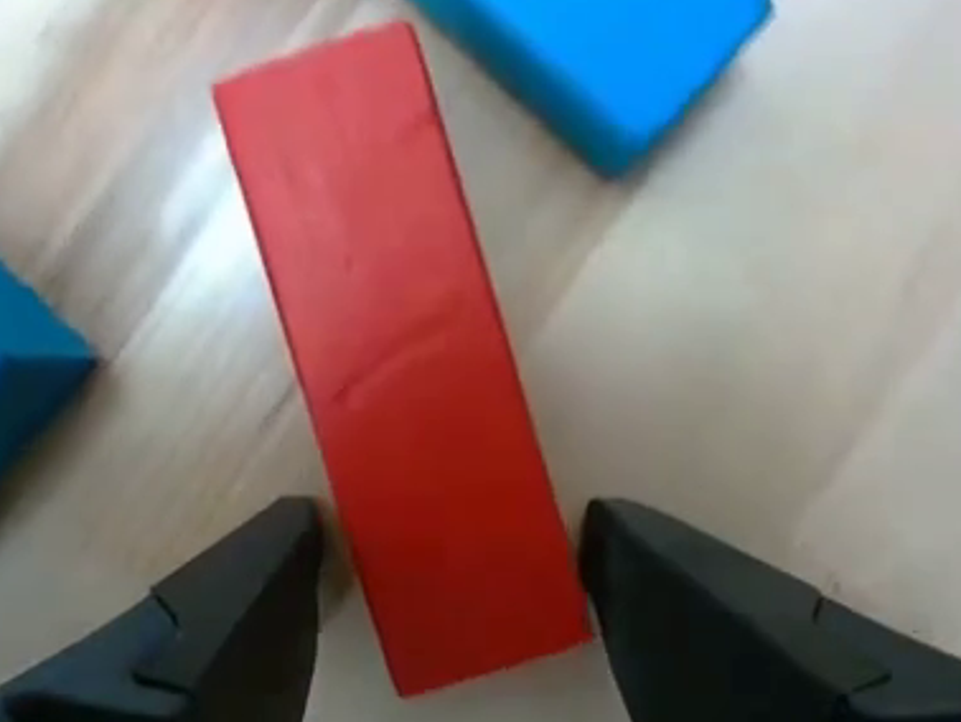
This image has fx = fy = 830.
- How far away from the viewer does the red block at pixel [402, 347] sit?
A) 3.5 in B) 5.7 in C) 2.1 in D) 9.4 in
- A
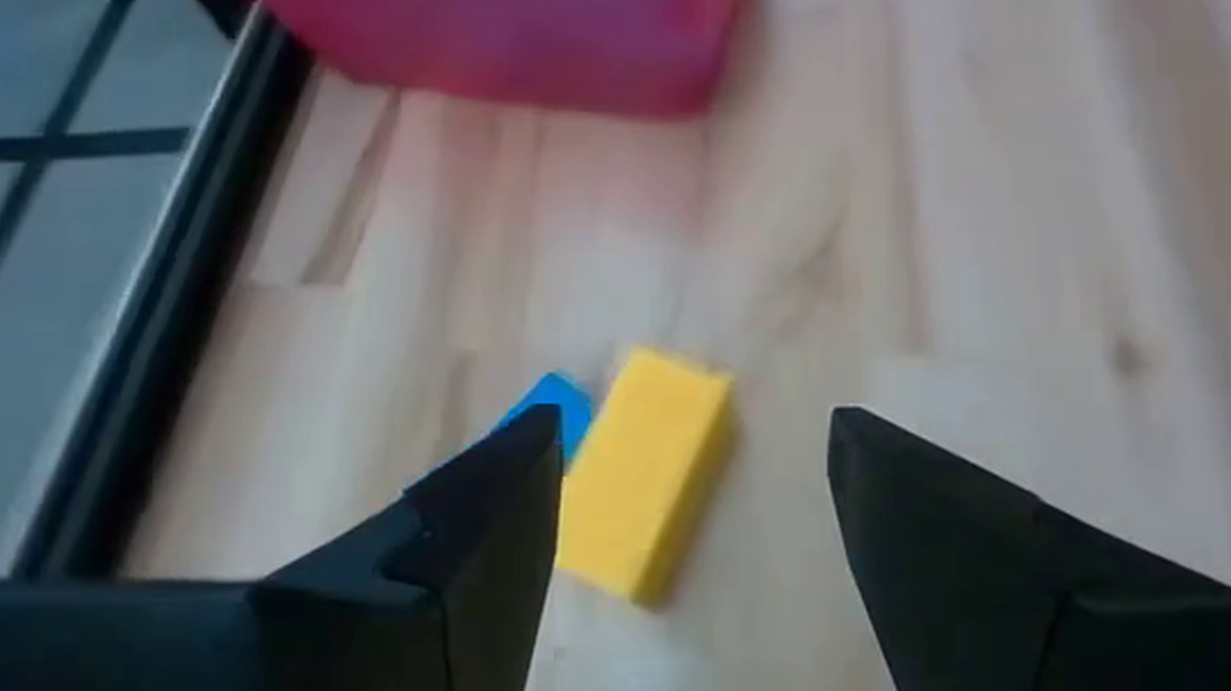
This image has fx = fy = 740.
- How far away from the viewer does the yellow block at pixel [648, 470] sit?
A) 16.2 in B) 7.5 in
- B
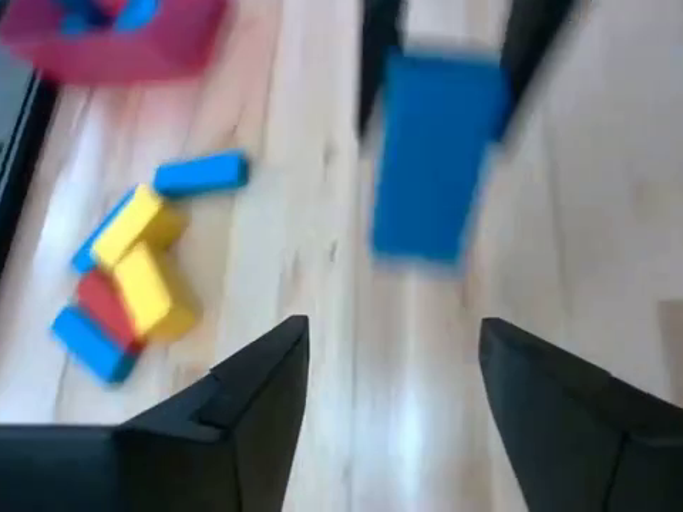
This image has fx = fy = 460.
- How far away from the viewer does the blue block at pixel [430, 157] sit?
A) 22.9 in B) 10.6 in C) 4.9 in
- C
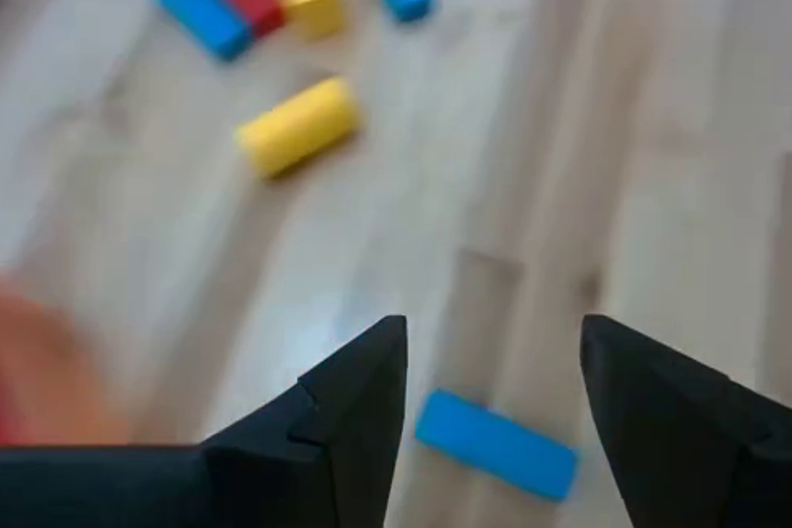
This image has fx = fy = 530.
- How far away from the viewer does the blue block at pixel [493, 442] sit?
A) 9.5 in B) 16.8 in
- A
